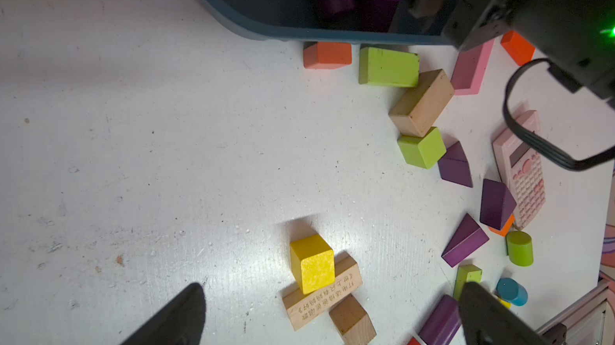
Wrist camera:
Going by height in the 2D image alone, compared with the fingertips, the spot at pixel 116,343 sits lower.
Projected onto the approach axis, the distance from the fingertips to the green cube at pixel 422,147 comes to 6 inches.
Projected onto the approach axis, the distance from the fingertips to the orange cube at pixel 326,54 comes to 6 inches.
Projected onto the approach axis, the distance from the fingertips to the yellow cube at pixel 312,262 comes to 3 inches.
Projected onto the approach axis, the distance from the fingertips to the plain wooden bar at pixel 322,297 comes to 4 inches.
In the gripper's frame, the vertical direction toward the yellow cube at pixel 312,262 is down.
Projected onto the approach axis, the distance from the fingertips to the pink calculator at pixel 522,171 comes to 9 inches.
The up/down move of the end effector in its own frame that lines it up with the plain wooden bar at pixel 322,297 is 5 inches down.
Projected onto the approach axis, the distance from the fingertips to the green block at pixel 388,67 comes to 7 inches.
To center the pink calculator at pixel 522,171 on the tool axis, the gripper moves 10 inches right and 4 inches down.
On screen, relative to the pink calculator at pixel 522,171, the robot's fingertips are lower.
